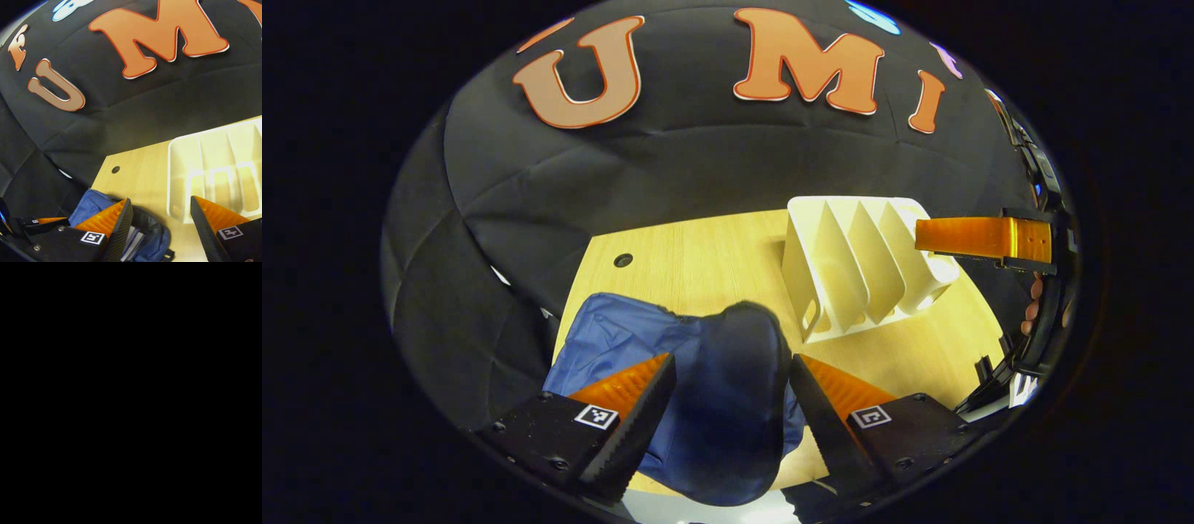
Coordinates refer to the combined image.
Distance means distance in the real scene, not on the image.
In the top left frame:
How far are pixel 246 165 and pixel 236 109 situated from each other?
249 millimetres

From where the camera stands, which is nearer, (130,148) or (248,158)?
(248,158)

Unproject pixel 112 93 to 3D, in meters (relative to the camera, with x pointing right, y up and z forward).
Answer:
(-0.071, 0.153, 0.487)

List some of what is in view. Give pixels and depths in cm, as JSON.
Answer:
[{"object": "cutlery tray", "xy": [241, 162], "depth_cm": 33.7}, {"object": "schoolbag", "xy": [154, 240], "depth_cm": 26.1}]

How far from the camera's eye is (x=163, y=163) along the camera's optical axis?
21.93 inches

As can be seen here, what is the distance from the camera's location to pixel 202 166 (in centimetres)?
41.0

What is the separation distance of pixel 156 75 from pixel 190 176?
398 mm

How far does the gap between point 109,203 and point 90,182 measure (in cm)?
51.5

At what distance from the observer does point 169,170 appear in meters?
0.334

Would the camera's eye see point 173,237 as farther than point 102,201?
No

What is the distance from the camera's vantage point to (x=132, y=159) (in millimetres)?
684

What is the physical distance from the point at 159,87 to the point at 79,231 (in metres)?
0.453

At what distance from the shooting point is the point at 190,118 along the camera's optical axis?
50.6 cm

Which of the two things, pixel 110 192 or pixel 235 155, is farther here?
pixel 110 192

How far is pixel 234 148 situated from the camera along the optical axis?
31.9cm

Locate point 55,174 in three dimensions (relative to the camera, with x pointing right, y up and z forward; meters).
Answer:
(-0.523, -0.315, 0.795)

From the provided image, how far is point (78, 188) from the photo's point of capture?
2.917 ft

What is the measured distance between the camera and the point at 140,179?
21.37 inches
